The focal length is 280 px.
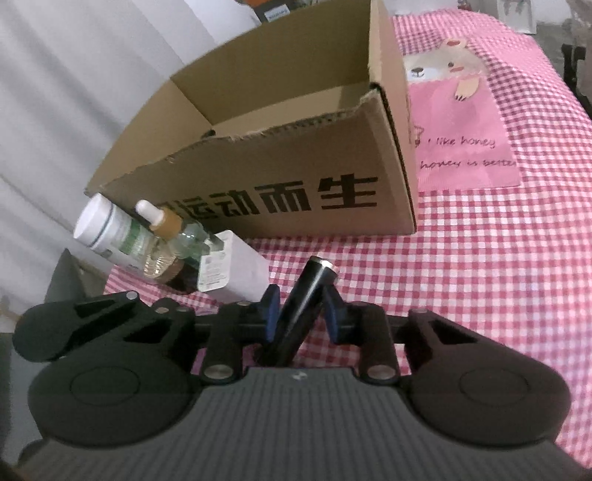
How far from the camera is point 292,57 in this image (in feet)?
0.97

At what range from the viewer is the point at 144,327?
2.89 inches

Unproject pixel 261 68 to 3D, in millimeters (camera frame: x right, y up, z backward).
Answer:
(-51, 216, -315)

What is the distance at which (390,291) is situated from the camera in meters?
0.17

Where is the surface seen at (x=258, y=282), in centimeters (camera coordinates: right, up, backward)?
(-3.1, -3.6, -19.7)

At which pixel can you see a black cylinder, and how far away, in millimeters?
(302, 300), 138 millimeters

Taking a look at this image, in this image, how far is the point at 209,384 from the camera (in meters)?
0.05

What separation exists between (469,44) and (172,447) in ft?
1.41

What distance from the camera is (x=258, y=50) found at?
0.958ft

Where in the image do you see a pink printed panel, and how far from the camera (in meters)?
(459, 122), 0.205 meters

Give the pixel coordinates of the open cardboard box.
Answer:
[281,185]

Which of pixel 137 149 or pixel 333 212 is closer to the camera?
pixel 333 212

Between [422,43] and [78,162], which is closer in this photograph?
[422,43]

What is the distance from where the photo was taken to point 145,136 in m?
0.32

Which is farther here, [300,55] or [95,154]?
[95,154]

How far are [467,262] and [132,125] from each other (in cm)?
40.1

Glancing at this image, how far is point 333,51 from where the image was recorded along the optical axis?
281 millimetres

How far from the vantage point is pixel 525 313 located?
0.12 metres

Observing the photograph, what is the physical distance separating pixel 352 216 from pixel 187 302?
0.17 meters

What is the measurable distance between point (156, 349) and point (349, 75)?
345 millimetres
